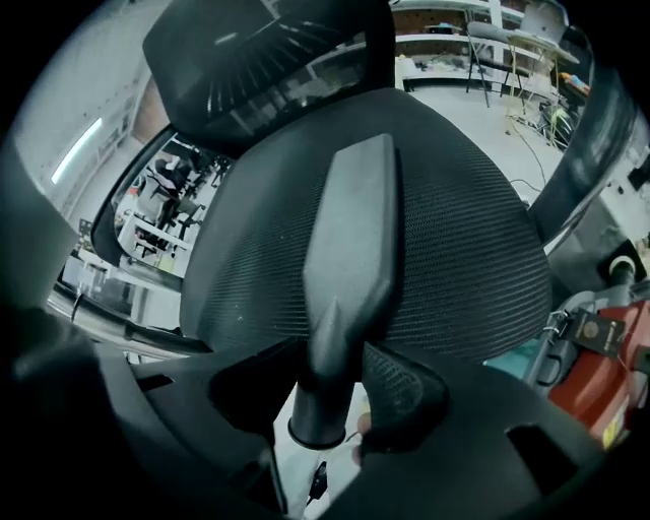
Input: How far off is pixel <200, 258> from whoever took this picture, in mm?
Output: about 220 millimeters
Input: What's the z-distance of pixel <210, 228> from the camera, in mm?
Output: about 239 millimeters
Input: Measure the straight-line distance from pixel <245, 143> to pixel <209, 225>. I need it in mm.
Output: about 242 millimeters
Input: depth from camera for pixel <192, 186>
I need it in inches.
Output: about 106.3 inches
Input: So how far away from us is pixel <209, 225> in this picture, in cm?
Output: about 24.5 centimeters
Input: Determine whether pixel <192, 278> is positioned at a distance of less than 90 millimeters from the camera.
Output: no
